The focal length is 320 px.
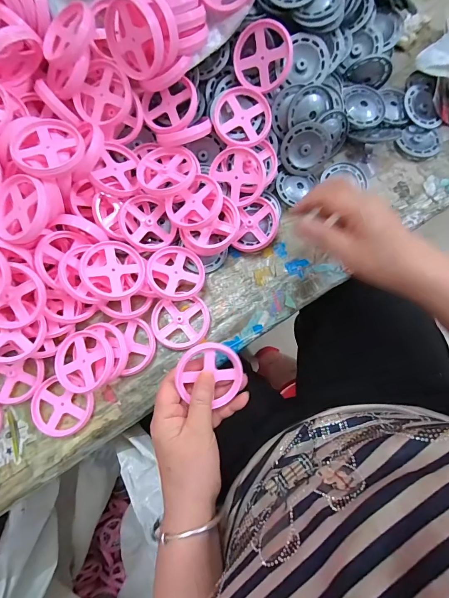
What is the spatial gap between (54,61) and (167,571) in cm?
49.8

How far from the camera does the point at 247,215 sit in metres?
0.38

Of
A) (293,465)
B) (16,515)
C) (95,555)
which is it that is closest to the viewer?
(293,465)

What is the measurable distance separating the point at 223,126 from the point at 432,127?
0.27m

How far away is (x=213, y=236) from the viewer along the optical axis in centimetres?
38.6

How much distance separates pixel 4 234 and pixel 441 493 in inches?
15.95

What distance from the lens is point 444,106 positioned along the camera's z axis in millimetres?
418

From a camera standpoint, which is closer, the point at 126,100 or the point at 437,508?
the point at 437,508

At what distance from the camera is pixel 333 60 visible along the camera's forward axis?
36.5cm

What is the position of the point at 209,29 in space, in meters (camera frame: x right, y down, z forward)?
(-0.016, -0.290, 0.349)

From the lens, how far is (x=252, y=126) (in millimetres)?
373

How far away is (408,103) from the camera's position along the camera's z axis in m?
0.41

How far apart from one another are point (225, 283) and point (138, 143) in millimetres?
202

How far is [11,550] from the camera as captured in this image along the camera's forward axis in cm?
46.2

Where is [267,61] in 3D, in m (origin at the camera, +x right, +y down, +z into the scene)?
(0.048, -0.263, 0.359)

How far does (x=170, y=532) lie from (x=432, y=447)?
210 mm

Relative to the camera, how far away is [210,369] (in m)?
0.31

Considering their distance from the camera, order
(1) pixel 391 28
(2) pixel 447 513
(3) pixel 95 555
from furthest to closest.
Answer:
(3) pixel 95 555 > (1) pixel 391 28 > (2) pixel 447 513

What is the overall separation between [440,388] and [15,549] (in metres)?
0.61

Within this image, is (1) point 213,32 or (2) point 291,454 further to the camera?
(1) point 213,32

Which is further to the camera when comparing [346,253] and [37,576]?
[37,576]

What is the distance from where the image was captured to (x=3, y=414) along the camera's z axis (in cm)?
35.8

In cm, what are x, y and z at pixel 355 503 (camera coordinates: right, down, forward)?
(8.4, 13.0, 20.7)
